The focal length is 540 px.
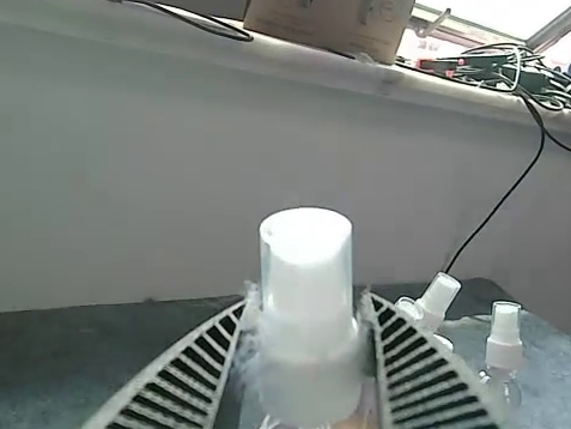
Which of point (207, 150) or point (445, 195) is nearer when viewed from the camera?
point (207, 150)

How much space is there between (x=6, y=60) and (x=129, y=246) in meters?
0.164

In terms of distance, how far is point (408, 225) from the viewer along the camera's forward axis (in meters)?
0.571

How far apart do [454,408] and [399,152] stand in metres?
0.450

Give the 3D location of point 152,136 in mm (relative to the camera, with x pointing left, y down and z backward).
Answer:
(102, -60, -420)

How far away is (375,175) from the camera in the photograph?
52.4cm

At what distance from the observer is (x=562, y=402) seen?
17.63 inches

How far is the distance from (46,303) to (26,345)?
0.059 metres

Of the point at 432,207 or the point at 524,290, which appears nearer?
the point at 432,207

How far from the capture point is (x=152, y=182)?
1.431 ft

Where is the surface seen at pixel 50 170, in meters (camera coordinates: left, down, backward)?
(0.171, -0.032, -0.401)

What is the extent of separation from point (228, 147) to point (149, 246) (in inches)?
4.18

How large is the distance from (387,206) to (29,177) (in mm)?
326

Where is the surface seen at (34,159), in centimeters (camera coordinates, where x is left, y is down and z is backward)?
(18.0, -3.9, -39.4)

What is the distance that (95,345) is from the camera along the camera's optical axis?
15.53 inches

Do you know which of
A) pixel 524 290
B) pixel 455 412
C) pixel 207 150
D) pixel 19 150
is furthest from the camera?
pixel 524 290

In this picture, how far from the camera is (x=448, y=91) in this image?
0.483 meters

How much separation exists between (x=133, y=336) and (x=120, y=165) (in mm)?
130

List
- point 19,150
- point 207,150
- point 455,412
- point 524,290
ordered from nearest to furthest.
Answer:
1. point 455,412
2. point 19,150
3. point 207,150
4. point 524,290

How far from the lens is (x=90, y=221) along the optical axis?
16.87 inches

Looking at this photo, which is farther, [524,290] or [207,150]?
[524,290]

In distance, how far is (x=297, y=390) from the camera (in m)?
0.117

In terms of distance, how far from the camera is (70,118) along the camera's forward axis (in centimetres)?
39.1
